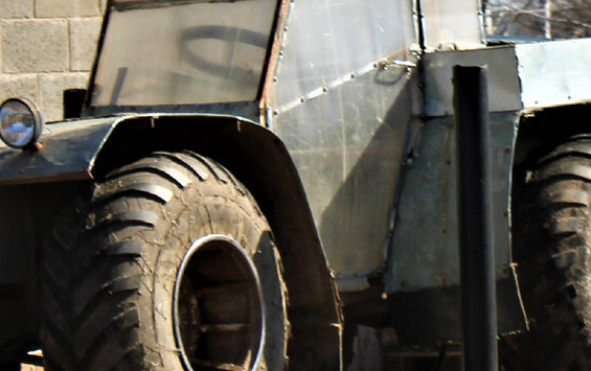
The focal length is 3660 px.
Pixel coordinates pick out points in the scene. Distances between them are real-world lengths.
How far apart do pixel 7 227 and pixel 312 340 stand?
184cm

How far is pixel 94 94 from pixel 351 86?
128cm

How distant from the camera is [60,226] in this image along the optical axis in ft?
41.2

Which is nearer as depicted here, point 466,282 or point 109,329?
point 109,329

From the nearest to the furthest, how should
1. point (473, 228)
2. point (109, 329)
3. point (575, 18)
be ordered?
point (109, 329) → point (473, 228) → point (575, 18)

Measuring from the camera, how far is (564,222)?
1582 cm

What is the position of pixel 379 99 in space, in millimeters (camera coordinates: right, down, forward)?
(355, -364, 15566)

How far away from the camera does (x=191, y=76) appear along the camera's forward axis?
50.1ft

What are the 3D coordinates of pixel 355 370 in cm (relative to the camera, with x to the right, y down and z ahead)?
(41, 129, 2550)

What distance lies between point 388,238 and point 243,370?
7.64ft

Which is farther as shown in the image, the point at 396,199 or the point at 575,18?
the point at 575,18

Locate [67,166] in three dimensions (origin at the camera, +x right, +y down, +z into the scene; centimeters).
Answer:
(-76, -6, 1223)

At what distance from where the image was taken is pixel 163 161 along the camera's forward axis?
517 inches

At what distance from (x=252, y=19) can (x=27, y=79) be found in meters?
5.32

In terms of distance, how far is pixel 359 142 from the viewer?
50.4 ft

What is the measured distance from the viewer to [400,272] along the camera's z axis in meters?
15.7

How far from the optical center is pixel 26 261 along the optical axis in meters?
13.2

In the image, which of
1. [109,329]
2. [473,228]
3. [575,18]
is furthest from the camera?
[575,18]

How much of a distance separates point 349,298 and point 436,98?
0.95 metres

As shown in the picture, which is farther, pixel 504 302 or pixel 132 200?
pixel 504 302

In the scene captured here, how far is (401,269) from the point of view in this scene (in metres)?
15.7

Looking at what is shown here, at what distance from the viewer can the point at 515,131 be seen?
15.5 metres

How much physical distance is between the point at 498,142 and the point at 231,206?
243cm
